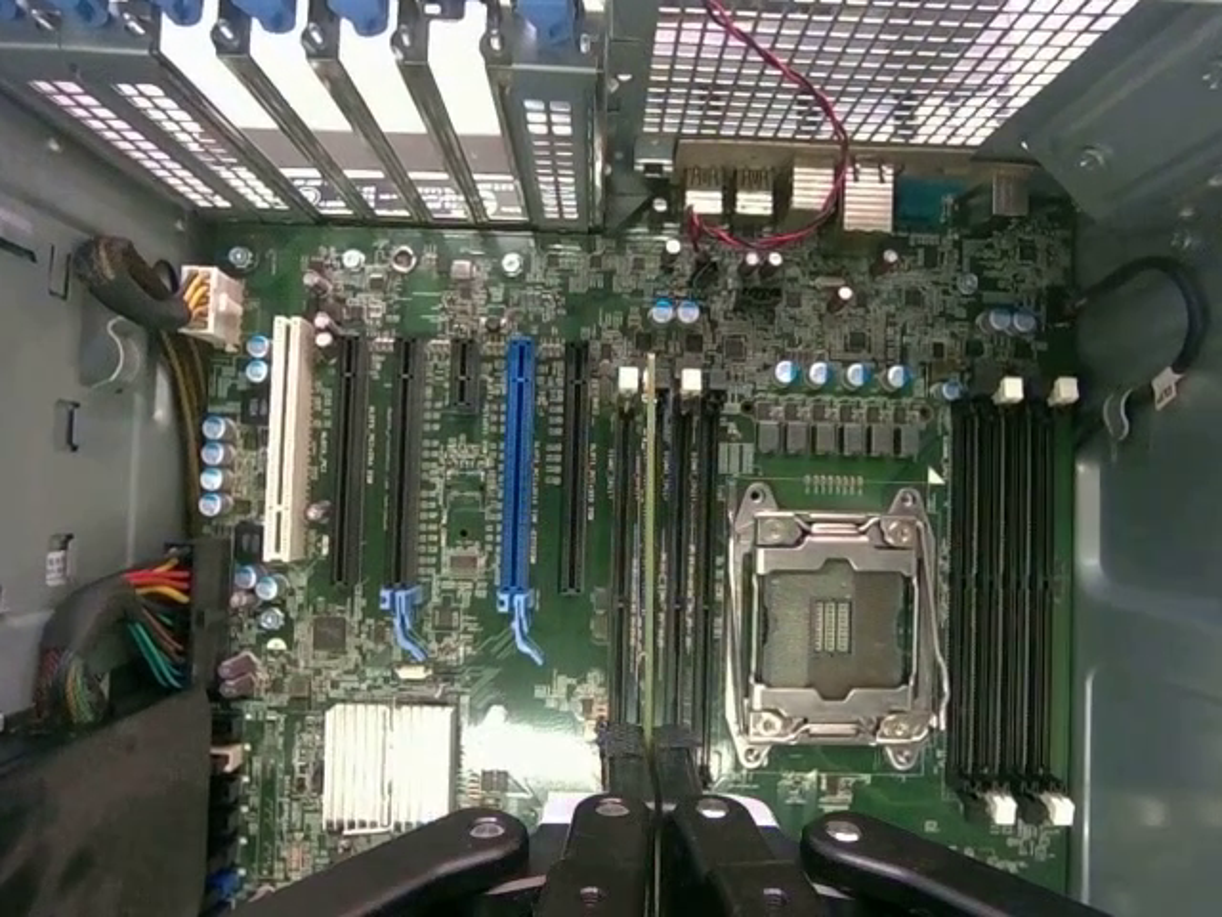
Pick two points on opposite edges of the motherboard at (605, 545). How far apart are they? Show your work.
Real span ~ 31.0 cm
Edges: (235, 546), (1068, 544)
Apparent span = sqrt((1068 - 235)**2 + (546 - 544)**2) = 833 px
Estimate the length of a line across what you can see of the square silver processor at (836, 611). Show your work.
Real span ~ 8.4 cm
Edges: (835, 741), (838, 512)
Apparent span = sqrt((838 - 835)**2 + (741 - 512)**2) = 229 px
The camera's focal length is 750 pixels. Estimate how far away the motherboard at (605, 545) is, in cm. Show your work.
Depth = focal length * real span / apparent span = 750 * 31.0 / 833 = 27.9 cm
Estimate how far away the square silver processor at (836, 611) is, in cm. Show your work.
Depth = focal length * real span / apparent span = 750 * 8.4 / 229 = 27.5 cm
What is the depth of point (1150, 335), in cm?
24.9
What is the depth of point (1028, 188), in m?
0.273
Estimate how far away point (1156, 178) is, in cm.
21.0
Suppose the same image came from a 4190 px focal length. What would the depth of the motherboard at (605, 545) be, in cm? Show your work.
Depth = focal length * real span / apparent span = 4190 * 31.0 / 833 = 155.9 cm
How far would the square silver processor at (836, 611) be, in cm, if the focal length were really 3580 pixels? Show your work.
Depth = focal length * real span / apparent span = 3580 * 8.4 / 229 = 131.3 cm
